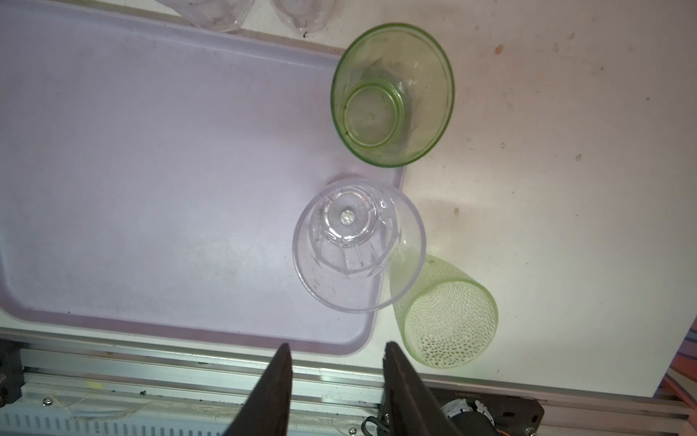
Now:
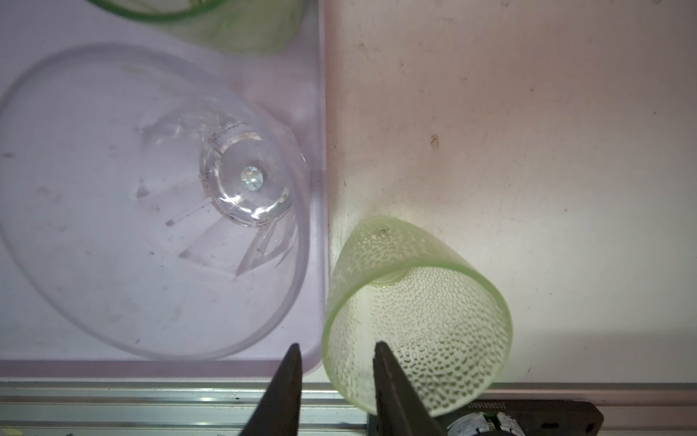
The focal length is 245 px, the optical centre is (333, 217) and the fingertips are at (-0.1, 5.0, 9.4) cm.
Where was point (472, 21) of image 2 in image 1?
[485, 152]
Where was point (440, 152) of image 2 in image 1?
[459, 218]
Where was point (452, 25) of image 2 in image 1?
[474, 152]
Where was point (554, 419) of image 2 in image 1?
[512, 409]
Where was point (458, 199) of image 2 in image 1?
[465, 247]
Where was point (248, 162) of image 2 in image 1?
[347, 207]
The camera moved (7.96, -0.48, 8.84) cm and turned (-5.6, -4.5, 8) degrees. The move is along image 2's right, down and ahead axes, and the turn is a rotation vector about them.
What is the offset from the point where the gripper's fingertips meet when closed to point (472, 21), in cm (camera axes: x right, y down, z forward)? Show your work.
Match in image 1: (485, 152)
Lens distortion: small
Corrected for the turn = (485, 152) rotated by (5.6, 4.5, -8) degrees = (506, 97)
Parallax in y = 97 - 21 = 76 px
Pixels from centre = 97 - 217 = -120 px
Depth = (focal length · move down - pixels from centre · move ahead) / parallax = (245 · (-0.48) - (-120) · 8.84) / 76 = (-117.6 - (-1060.8)) / 76 = 943.2 / 76 = 12.4 cm
Right of the camera ≈ 7.1 cm
Down from the camera ≈ -9.3 cm
From the fingertips = (right, down, depth) - fingertips = (7.1, -9.3, 12.4) - (-0.1, 5.0, 9.4) = (7.2, -14.3, 3.0) cm
Between the fingers? no
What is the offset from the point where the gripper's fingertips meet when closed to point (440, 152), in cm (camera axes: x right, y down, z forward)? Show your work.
Match in image 1: (459, 218)
Lens distortion: small
Corrected for the turn = (459, 218) rotated by (5.6, 4.5, -8) degrees = (483, 174)
Parallax in x = 483 - 440 = 43 px
Pixels from centre = 483 - 333 = 150 px
Depth = (focal length · move right - pixels from centre · move ahead) / parallax = (245 · 7.96 - 150 · 8.84) / 43 = (1950.2 - 1326) / 43 = 624.2 / 43 = 14.5 cm
Right of the camera ≈ 6.3 cm
Down from the camera ≈ -3.6 cm
From the fingertips = (right, down, depth) - fingertips = (6.3, -3.6, 14.5) - (-0.1, 5.0, 9.4) = (6.4, -8.6, 5.1) cm
Between the fingers? no
